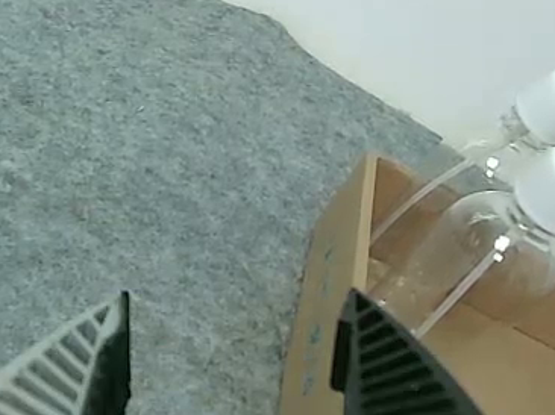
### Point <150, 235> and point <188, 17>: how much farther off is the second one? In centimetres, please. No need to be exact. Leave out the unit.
15

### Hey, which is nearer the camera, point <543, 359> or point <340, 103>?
point <543, 359>

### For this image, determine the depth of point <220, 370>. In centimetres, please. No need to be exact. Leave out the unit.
28

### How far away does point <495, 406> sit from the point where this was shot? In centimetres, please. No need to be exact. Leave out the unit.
34

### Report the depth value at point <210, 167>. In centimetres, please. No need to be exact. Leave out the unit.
37

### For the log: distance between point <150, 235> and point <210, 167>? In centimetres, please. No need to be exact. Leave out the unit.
7

